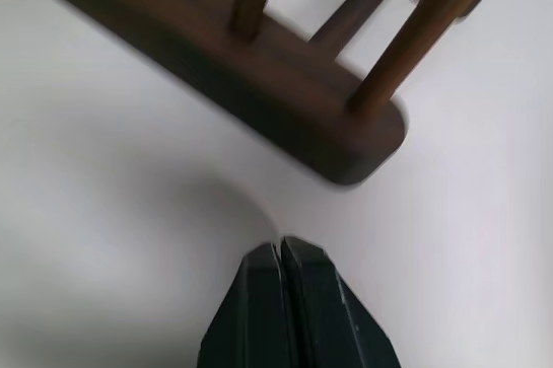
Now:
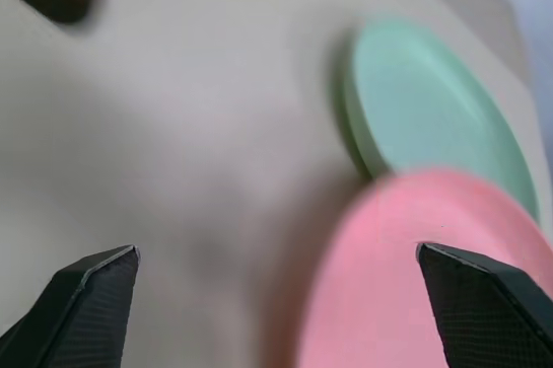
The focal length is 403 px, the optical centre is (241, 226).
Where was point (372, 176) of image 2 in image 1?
out of view
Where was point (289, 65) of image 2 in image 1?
out of view
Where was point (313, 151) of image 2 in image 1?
out of view
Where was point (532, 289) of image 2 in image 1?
on the gripper
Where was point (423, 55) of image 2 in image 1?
out of view
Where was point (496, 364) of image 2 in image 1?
on the gripper
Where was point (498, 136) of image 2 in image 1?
out of view
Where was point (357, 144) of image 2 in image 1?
out of view
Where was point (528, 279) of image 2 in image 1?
on the gripper
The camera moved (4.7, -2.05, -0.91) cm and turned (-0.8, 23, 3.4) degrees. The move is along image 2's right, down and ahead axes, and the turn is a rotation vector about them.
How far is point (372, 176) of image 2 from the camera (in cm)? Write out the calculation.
In image 1: out of view, so can't triangulate
Depth by eye ≈ 24.4 cm
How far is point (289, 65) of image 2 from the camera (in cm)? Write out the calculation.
In image 1: out of view, so can't triangulate
Depth by eye ≈ 24.3 cm
